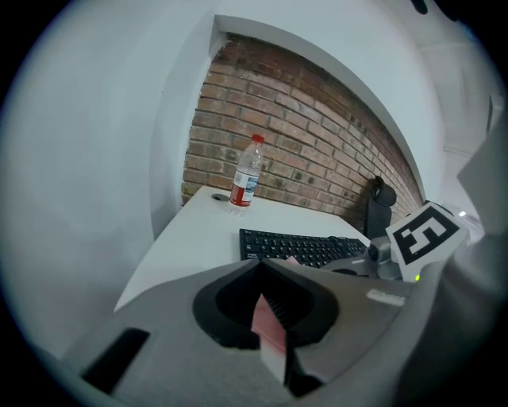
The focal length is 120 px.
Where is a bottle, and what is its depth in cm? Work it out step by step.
Position in the image: (245, 181)
Endpoints: (239, 206), (256, 133)
Span in pixels = √((256 − 239)² + (206 − 133)²) = 75 px
Real span ≈ 19.6 cm
Depth = focal length × real span ÷ span in pixels = 120 × 19.6 ÷ 75 = 31.4 cm
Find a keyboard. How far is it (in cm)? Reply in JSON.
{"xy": [302, 246], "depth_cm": 24.1}
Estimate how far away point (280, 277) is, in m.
0.078
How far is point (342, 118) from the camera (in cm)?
46.8
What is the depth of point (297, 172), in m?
0.540
